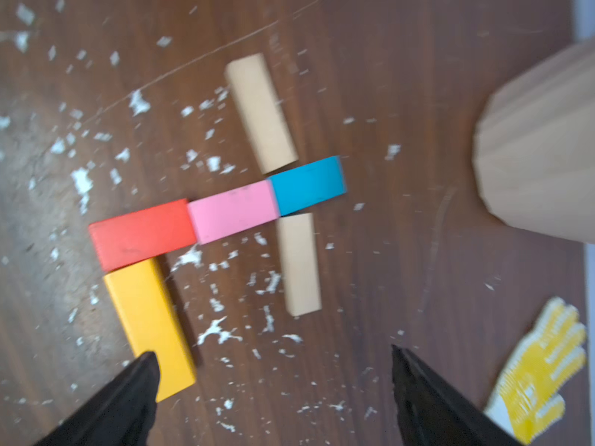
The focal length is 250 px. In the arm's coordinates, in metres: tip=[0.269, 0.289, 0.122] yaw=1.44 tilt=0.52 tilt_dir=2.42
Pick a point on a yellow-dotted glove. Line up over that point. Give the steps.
Yellow-dotted glove: pixel (526, 404)
Spot straight below the gripper: (228, 289)
Gap right in the image ≈ 0.362 m
Gap up in the image ≈ -0.160 m
Image right, in the arm's axes = (cos(yaw), sin(yaw)) = (cos(1.44), sin(1.44)) = (0.130, 0.991)
Image up, in the arm's axes = (-sin(yaw), cos(yaw)) = (-0.991, 0.130)
Move = gap right * image right + gap up * image up = 0.362 * (0.130, 0.991) + (-0.160) * (-0.991, 0.130) = (0.206, 0.338) m
New position = tip + move = (0.269, 0.289) + (0.206, 0.338) = (0.475, 0.627) m
Length of the move = sqrt(0.206^2 + 0.338^2) = 0.396 m
Already lined up (within 0.02 m)? 0.396 >= 0.02, so no
